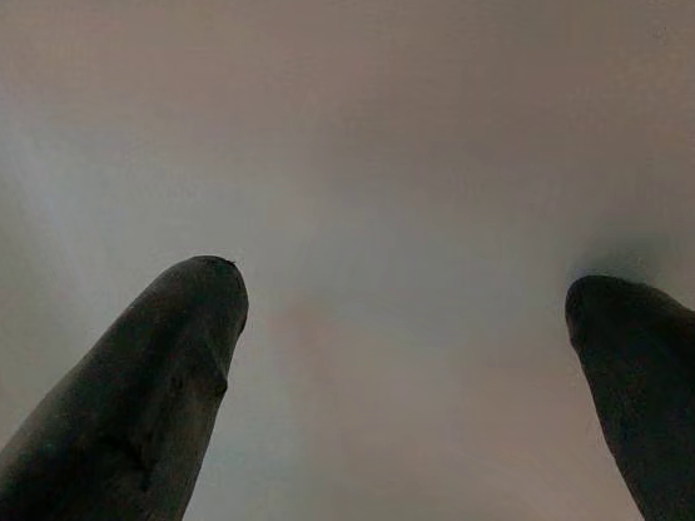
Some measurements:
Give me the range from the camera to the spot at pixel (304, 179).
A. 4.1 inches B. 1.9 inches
A
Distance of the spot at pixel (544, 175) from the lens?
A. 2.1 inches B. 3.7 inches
B
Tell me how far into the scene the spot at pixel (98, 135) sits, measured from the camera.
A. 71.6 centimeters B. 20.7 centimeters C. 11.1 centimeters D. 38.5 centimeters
C
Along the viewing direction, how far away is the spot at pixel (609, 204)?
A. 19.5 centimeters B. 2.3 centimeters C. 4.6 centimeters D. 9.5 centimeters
D
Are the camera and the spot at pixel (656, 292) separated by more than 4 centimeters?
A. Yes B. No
A
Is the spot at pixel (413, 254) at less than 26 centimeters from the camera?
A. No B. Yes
B
